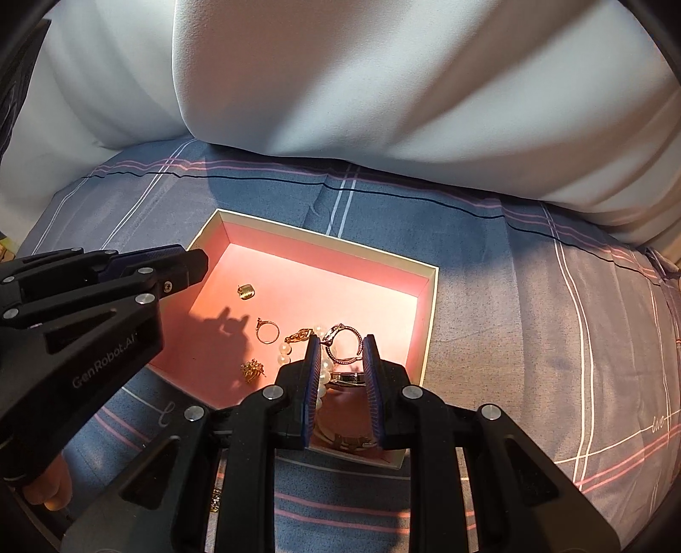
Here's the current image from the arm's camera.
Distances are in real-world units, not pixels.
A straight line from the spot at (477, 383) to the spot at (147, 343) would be 22.1 cm long.
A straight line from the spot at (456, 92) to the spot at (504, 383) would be 23.7 cm long.
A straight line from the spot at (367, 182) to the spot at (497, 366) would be 24.9 cm long.
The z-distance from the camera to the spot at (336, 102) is 17.6 cm.
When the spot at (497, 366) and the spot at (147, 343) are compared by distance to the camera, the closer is the spot at (147, 343).
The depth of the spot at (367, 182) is 30.6 cm.
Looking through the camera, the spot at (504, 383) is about 17.7 cm away.
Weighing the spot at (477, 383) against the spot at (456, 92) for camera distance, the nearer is the spot at (456, 92).
